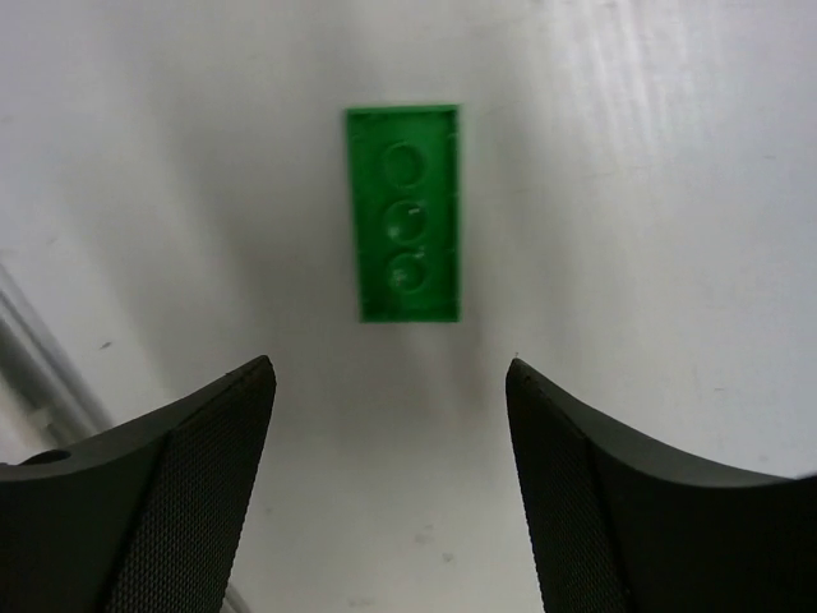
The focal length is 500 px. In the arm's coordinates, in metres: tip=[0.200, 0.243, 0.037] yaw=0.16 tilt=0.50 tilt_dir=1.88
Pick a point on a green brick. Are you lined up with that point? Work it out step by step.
Green brick: at (404, 173)
Spot straight below the gripper: (397, 331)
Offset right in the picture ~ 0.003 m
Offset up in the picture ~ 0.054 m
Picture right, in the arm's axes = (cos(yaw), sin(yaw)) = (cos(0.16), sin(0.16)) = (0.987, 0.159)
Picture up, in the arm's axes = (-sin(yaw), cos(yaw)) = (-0.159, 0.987)
Move = offset right * picture right + offset up * picture up = 0.003 * (0.987, 0.159) + 0.054 * (-0.159, 0.987) = (-0.006, 0.054) m
Goal = tip + move = (0.200, 0.243) + (-0.006, 0.054) = (0.194, 0.297) m
Distance to move = sqrt((-0.006)**2 + 0.054**2) = 0.054 m
Lined up (within 0.02 m)? 0.054 >= 0.02, so no
